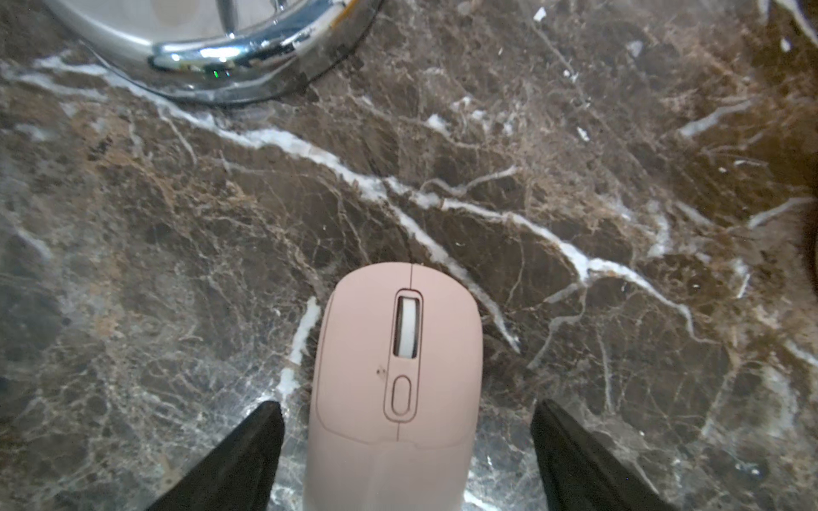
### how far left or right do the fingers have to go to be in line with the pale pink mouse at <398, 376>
Left 0.2 centimeters.

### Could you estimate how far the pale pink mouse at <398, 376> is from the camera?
9.2 centimeters.

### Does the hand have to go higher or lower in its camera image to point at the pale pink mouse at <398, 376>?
Up.

